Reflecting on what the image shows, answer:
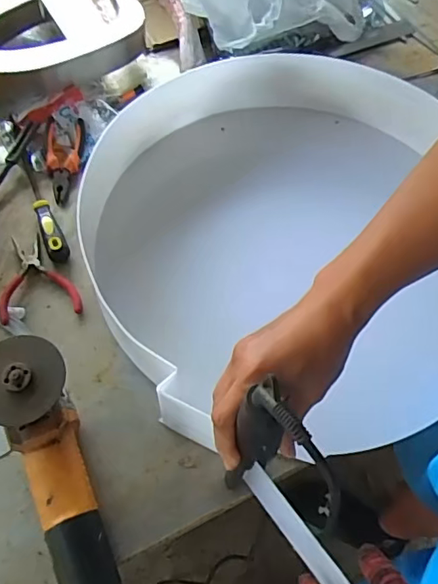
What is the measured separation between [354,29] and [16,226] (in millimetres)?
677

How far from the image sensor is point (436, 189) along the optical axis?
379 mm

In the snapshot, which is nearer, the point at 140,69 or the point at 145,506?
the point at 145,506

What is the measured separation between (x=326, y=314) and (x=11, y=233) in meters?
0.51

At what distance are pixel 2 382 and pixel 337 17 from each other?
0.80m

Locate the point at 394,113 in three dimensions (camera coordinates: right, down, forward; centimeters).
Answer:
(28.1, -28.6, 82.3)

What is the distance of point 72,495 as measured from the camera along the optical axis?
51.3 centimetres

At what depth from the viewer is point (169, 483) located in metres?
0.58

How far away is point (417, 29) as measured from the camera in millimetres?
1005

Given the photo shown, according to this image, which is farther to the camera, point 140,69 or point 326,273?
point 140,69

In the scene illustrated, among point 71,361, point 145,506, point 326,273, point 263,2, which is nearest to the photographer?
point 326,273

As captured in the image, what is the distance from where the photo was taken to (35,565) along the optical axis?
1.765 ft

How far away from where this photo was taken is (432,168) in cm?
37.4

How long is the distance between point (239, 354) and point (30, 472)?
0.872 ft

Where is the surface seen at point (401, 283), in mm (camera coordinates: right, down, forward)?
(146, -7, 415)

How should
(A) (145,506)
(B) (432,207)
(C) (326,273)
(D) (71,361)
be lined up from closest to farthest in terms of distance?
(B) (432,207) → (C) (326,273) → (A) (145,506) → (D) (71,361)

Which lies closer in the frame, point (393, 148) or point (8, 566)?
point (8, 566)

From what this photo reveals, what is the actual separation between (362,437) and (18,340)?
2.418 ft

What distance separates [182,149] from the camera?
864 millimetres

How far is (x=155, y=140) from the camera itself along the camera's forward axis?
837 mm

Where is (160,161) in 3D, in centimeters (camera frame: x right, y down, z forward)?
(-9.9, -22.2, 86.4)

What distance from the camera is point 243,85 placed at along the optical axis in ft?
2.66

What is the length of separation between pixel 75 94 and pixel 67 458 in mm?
579
